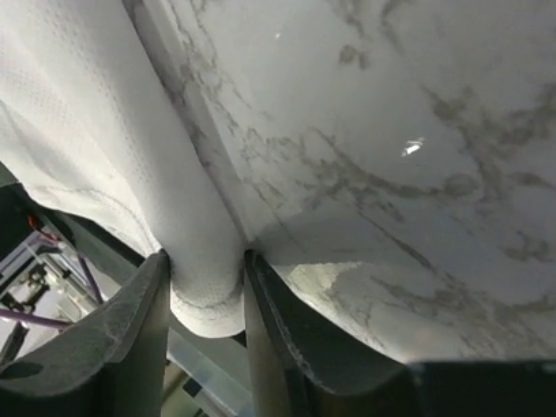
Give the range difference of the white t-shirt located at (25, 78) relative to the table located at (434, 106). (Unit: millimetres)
60 mm.
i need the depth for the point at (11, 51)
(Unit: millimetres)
111 mm.
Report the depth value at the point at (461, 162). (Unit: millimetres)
65 mm.
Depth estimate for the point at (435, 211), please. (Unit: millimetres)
76 mm.
